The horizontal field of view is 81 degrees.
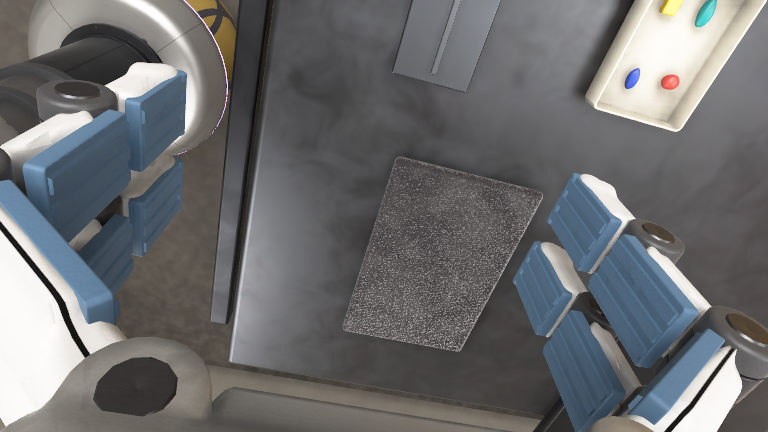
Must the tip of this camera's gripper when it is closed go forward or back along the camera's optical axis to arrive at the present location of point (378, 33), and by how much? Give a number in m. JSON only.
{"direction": "forward", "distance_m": 0.286}

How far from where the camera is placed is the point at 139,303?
5.496 ft

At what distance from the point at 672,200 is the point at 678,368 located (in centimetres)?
55.0

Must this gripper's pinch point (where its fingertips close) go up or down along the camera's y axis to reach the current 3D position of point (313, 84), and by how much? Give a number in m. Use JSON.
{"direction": "up", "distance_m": 0.126}

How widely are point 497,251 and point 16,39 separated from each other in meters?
1.351

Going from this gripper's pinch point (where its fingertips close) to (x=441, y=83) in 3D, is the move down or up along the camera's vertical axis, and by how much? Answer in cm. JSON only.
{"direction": "up", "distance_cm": 12.5}

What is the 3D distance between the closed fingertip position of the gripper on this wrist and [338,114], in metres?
0.347

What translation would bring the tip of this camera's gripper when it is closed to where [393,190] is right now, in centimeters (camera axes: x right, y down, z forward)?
(1.4, -2.1, 36.5)

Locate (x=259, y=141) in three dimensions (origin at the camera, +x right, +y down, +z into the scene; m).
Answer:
(-0.137, -0.082, 0.495)

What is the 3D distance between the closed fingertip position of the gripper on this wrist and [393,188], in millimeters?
365

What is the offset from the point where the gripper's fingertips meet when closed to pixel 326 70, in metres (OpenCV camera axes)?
(-0.054, -0.138, 0.305)

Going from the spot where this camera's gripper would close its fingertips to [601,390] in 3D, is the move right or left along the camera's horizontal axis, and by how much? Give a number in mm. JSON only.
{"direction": "right", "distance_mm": 58}

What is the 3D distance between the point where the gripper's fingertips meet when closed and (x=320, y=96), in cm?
34.5

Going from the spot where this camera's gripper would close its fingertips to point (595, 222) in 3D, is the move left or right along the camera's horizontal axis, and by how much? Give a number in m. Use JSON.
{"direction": "right", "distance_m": 0.064}

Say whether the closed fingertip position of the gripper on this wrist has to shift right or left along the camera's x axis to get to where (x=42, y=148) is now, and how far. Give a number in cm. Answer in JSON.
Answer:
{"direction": "left", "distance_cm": 6.0}

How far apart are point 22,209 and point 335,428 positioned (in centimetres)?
5.6

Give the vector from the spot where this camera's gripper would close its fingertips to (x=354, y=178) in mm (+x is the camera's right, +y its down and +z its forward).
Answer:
(-30, -35, 371)

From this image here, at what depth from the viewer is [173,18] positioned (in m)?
0.794

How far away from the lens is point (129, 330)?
1.751 metres

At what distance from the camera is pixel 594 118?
48.3 cm
